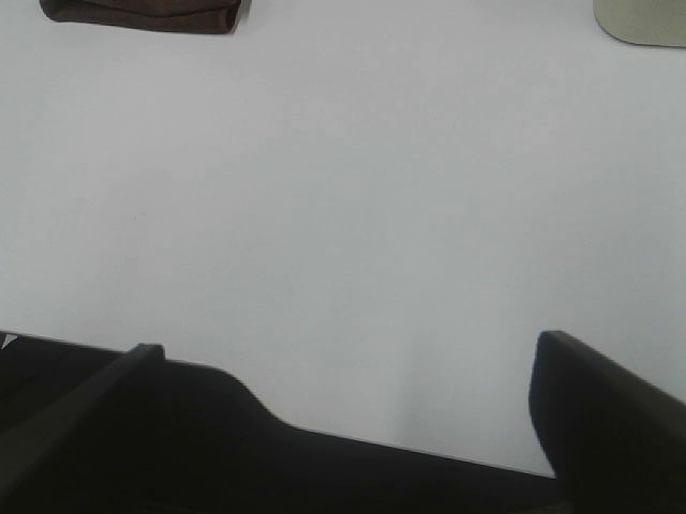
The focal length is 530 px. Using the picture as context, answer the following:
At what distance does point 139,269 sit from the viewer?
0.36 m

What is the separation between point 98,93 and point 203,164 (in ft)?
0.35

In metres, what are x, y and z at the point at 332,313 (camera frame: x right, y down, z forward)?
(-0.007, 0.047, 0.335)

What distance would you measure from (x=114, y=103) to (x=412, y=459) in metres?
0.33

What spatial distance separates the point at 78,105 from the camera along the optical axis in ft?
1.33

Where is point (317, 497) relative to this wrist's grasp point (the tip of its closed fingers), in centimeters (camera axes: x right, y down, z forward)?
(-1.4, 11.2, 17.7)

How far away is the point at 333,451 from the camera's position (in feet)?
1.00

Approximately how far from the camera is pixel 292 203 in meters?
0.36

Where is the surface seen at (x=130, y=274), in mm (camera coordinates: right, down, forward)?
(-140, 24, 355)

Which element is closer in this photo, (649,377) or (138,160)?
(649,377)

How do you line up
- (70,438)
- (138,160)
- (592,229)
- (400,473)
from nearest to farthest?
(70,438) → (400,473) → (592,229) → (138,160)

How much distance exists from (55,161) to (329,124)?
0.655 feet

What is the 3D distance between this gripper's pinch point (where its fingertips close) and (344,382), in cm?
20.6

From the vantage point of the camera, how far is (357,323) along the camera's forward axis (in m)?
0.33

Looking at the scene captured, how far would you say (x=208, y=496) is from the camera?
0.30 m

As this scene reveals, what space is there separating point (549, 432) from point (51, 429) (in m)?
0.09

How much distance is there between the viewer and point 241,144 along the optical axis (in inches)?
15.18

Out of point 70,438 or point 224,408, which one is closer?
point 70,438

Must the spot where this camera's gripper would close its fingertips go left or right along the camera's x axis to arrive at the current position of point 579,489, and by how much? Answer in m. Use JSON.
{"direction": "right", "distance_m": 0.044}

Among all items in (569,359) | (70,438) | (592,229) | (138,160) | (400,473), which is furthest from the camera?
(138,160)

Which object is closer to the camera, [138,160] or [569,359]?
[569,359]

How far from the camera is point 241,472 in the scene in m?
0.31

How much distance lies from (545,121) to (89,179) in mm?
322

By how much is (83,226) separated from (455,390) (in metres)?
0.27

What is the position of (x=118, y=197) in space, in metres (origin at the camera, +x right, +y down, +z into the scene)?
(-0.157, -0.029, 0.376)

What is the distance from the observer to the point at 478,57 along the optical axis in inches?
15.67

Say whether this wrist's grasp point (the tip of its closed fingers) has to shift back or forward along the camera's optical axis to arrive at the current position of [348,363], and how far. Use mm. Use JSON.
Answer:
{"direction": "forward", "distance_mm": 203}
